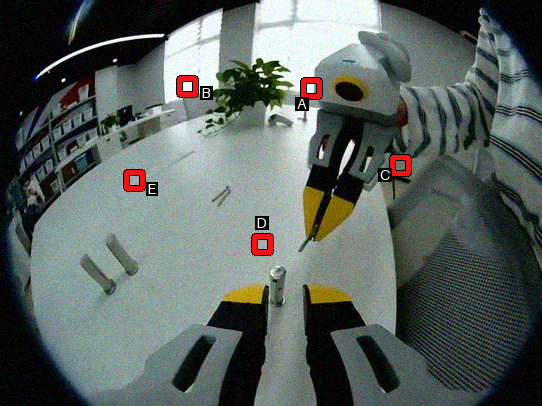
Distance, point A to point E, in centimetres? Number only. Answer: 240.9
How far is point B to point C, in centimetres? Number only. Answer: 400.1
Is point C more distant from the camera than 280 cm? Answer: No.
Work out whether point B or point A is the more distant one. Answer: point B
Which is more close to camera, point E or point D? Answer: point D
